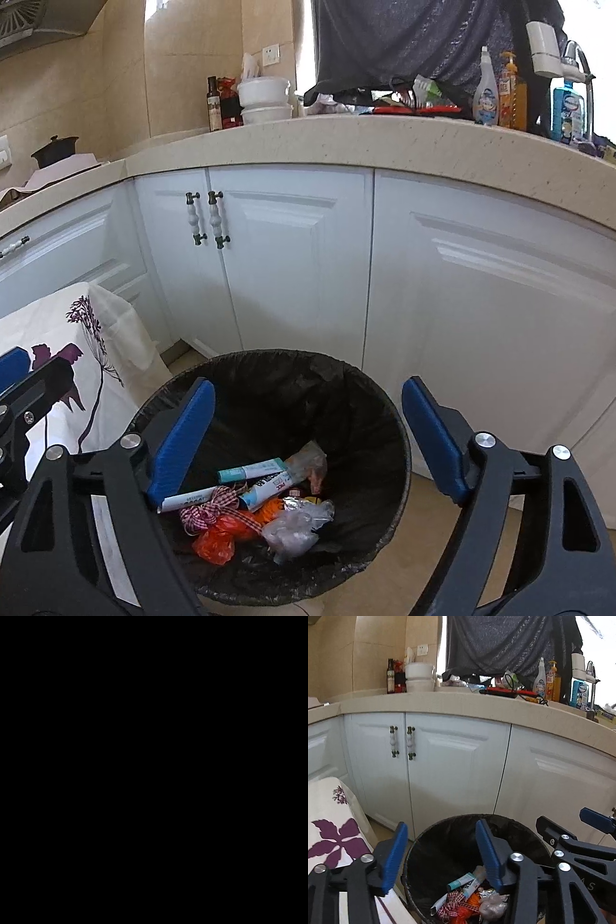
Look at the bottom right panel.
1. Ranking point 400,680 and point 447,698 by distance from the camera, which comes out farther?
Point 400,680 is farther.
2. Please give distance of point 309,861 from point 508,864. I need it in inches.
Around 9.5 in.
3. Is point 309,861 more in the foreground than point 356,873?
No
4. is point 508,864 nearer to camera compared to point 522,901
No
